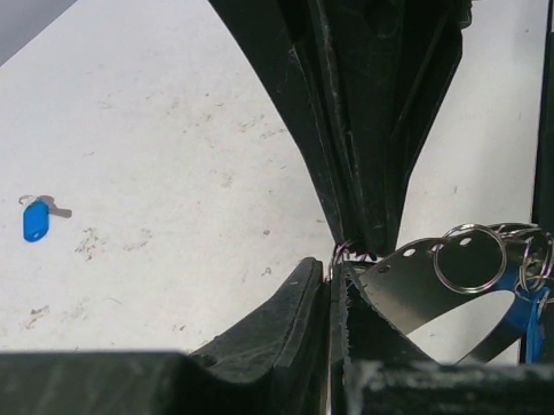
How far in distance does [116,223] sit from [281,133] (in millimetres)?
166

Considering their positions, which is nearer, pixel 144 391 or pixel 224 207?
pixel 144 391

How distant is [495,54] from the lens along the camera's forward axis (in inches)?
18.13

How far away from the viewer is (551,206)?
0.330 metres

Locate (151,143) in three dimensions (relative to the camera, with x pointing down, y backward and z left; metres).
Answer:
(-0.064, -0.516, 0.122)

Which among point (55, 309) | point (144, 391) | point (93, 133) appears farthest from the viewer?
point (93, 133)

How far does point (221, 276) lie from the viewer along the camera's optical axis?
0.379m

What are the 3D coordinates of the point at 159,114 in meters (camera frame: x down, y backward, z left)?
(-0.098, -0.549, 0.122)

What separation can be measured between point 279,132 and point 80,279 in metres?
0.212

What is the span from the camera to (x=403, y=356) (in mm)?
76

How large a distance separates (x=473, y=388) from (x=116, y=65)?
26.78 inches

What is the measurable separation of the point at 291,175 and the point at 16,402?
39.9 cm

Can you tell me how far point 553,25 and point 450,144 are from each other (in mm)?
198

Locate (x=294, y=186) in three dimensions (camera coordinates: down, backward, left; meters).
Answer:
(-0.017, -0.418, -0.016)

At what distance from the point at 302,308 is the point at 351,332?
17mm

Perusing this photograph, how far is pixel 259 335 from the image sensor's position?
0.088m

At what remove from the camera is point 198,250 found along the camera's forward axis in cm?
40.2

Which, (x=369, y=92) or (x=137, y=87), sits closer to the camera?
(x=369, y=92)

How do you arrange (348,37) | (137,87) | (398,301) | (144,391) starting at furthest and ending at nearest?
(137,87) > (398,301) > (348,37) > (144,391)

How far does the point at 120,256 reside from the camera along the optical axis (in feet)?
1.389

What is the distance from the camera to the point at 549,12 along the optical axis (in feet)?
1.588

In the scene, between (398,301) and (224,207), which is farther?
(224,207)

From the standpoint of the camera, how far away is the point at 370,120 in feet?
0.425
